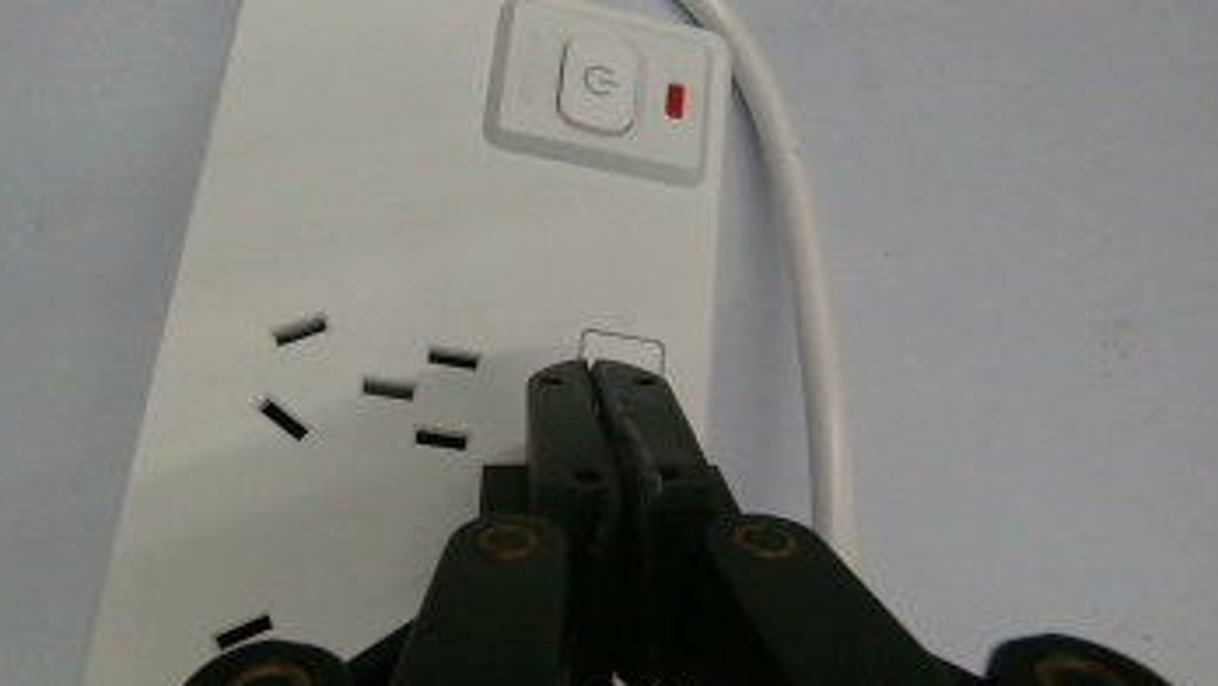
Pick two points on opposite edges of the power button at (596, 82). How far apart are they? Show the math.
Real size ≈ 1.3 cm
Edge pixels: (563, 79), (636, 87)
Apparent size = sqrt((636 - 563)^2 + (87 - 79)^2) = 73 px
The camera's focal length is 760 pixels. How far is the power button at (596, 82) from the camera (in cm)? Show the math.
Depth = focal length * real size / apparent size = 760 * 1.3 / 73 = 13.5 cm
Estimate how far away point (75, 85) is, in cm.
14.2
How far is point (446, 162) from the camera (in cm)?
12.6
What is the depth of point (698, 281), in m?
0.13
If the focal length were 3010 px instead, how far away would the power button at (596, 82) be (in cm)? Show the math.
Depth = focal length * real size / apparent size = 3010 * 1.3 / 73 = 53.6 cm
